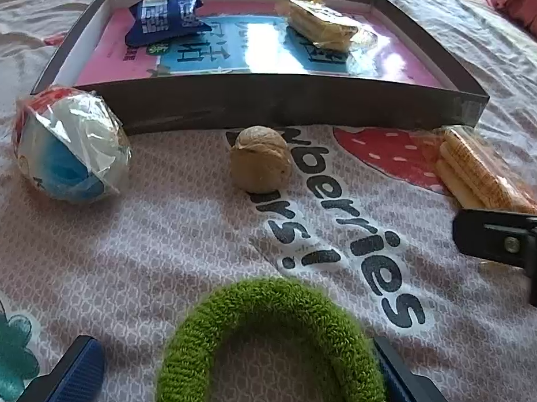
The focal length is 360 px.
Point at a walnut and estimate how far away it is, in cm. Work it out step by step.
Position in the image: (260, 159)
Opposite edges: (261, 126), (261, 194)
Apparent size = 194 - 126 = 68 px
Real size ≈ 3.2 cm
Depth = focal length × real size / apparent size = 360 × 3.2 / 68 = 16.9 cm
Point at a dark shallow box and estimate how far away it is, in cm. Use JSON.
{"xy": [257, 110], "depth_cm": 19.5}
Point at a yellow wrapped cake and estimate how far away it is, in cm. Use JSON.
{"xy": [324, 20], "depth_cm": 23.8}
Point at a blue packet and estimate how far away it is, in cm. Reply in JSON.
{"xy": [165, 18], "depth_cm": 24.5}
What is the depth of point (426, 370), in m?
0.107
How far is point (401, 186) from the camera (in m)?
0.173
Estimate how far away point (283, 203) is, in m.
0.165
